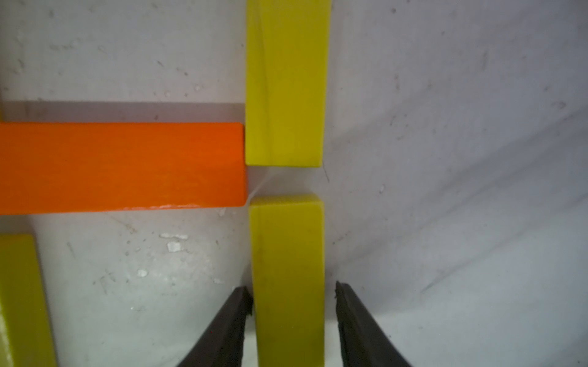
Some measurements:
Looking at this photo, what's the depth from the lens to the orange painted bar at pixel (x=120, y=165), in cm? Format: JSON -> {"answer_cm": 6.9}
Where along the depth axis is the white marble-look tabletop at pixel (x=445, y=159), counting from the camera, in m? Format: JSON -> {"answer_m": 0.095}
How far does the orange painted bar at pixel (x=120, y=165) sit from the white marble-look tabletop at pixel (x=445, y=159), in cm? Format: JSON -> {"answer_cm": 13.1}
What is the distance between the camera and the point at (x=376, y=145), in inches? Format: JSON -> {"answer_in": 3.6}
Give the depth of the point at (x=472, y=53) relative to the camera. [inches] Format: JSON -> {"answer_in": 3.5}
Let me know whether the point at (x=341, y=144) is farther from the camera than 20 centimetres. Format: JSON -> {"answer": false}
